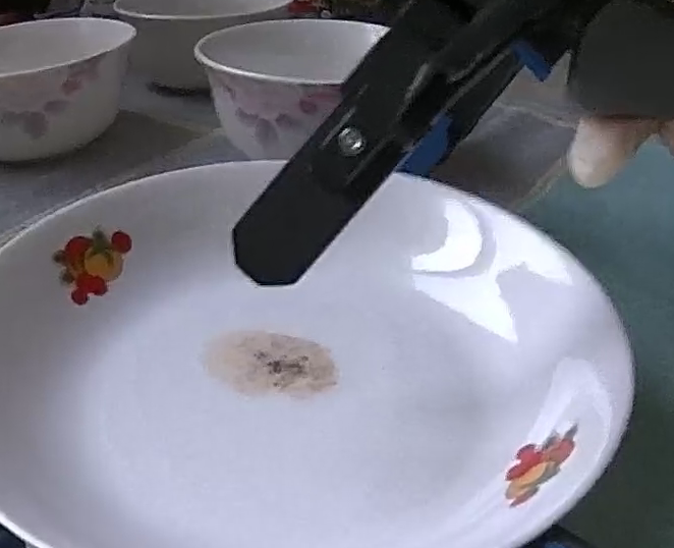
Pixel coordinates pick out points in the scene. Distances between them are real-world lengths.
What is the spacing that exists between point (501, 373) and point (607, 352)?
0.036m

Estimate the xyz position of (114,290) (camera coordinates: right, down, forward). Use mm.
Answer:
(-66, 4, 221)

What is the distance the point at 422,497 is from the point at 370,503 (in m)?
0.012

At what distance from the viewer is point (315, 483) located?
0.572 ft

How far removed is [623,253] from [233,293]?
0.165 m

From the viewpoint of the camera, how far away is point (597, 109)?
197 millimetres

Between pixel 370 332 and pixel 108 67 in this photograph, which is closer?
pixel 370 332

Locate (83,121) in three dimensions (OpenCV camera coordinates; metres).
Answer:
(-0.117, -0.073, 0.339)

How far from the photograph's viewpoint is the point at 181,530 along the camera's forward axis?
15.7 centimetres

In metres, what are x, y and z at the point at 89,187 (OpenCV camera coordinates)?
(-0.109, -0.040, 0.324)

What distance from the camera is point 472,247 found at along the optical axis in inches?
8.60

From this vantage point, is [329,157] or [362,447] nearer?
[329,157]

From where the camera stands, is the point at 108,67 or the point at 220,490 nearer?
the point at 220,490

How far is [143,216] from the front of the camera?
0.235m

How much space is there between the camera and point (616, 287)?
275 mm

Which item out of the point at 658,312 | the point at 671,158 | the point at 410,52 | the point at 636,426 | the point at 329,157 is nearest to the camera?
the point at 410,52

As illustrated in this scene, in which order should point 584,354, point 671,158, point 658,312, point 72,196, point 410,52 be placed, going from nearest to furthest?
point 410,52 → point 584,354 → point 658,312 → point 72,196 → point 671,158

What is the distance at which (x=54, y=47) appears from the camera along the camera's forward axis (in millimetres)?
390

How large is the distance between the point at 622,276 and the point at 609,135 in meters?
0.097

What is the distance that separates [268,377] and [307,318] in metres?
0.027

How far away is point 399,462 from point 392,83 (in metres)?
0.090

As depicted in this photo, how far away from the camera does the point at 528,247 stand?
20.7 centimetres

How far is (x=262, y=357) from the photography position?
0.212 meters
